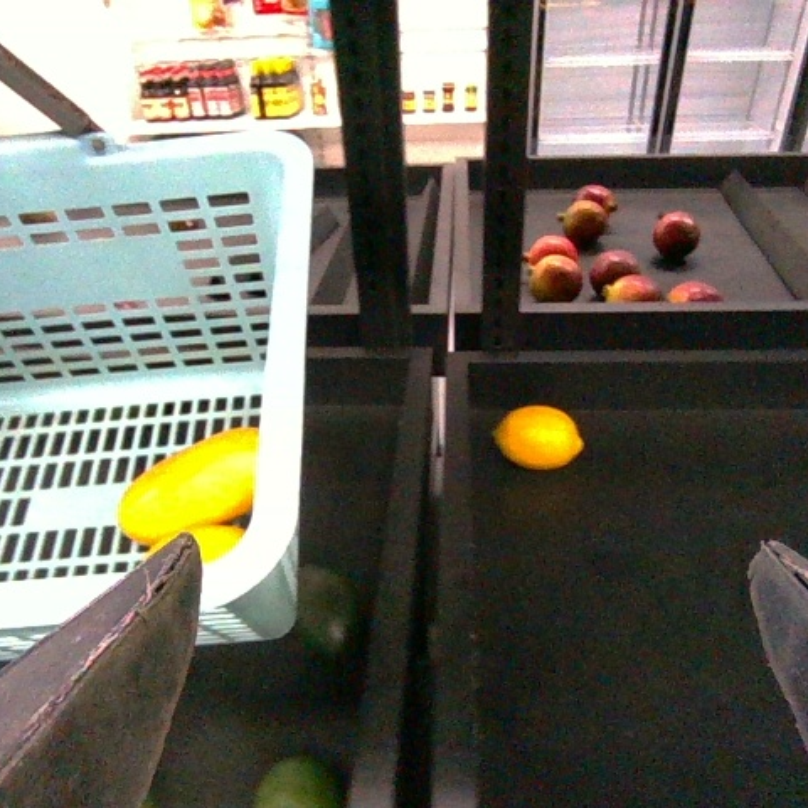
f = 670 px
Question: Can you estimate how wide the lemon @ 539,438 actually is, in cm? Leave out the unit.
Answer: 9.6

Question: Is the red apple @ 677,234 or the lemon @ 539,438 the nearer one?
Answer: lemon

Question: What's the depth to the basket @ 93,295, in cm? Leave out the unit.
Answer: 46.9

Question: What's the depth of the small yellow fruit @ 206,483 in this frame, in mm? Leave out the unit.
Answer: 421

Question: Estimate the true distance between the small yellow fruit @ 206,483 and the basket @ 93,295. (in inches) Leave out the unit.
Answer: 6.5

